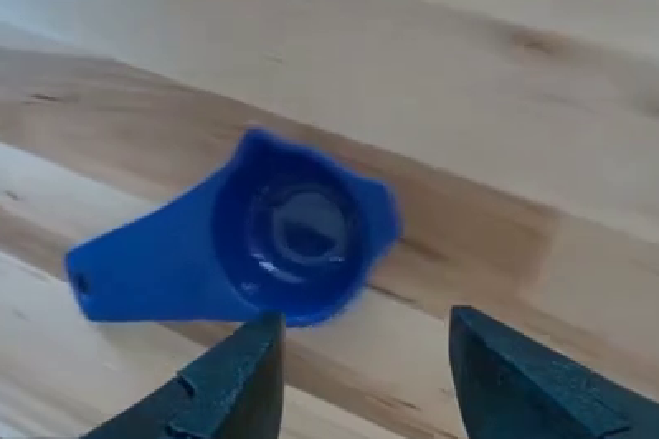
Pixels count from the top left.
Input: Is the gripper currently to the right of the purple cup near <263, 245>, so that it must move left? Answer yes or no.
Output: Yes.
